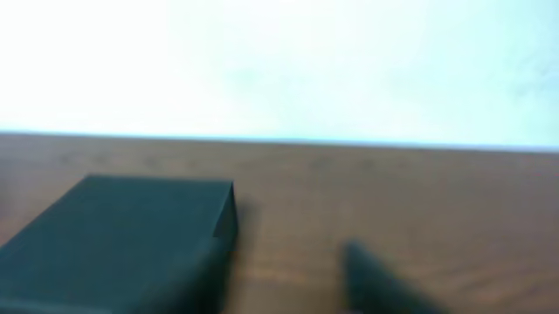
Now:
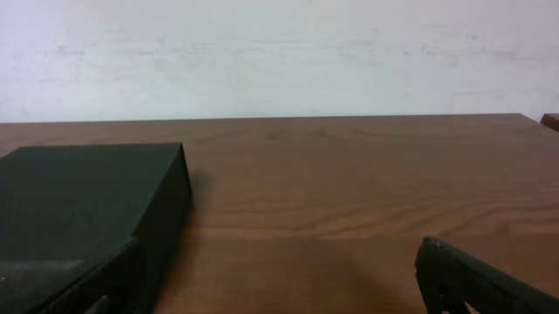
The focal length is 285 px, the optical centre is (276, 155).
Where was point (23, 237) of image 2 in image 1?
[96, 279]
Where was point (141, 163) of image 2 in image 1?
[195, 203]
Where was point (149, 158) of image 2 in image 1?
[203, 197]
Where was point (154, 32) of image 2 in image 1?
[206, 58]
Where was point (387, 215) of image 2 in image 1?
[435, 270]
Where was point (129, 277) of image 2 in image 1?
on the gripper
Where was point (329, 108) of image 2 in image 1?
[374, 136]
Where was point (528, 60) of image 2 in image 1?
out of view
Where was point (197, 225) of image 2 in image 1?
[243, 262]
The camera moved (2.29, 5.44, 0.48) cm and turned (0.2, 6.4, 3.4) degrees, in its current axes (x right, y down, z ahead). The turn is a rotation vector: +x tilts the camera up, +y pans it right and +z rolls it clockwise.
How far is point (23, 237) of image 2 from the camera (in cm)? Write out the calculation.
Match in image 1: (96, 279)
Lens distortion: small
Without the rotation = (96, 279) rotated by (-0.2, -6.4, -3.4) degrees = (56, 303)
Disparity in y = 303 - 237 = 66 px
Pixels from centre = 303 - 155 = 148 px
Depth = (focal length * move down - pixels from centre * move ahead) / disparity = (285 * 5.44 - 148 * 0.48) / 66 = (1550.4 - 71.04) / 66 = 1479.36 / 66 = 22.4 cm
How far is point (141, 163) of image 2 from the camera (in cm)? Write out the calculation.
Match in image 1: (195, 203)
Lens distortion: small
Without the rotation = (195, 203) rotated by (-0.2, -6.4, -3.4) degrees = (162, 212)
Disparity in y = 212 - 163 = 49 px
Pixels from centre = 212 - 155 = 57 px
Depth = (focal length * move down - pixels from centre * move ahead) / disparity = (285 * 5.44 - 57 * 0.48) / 49 = (1550.4 - 27.36) / 49 = 1523.04 / 49 = 31.1 cm
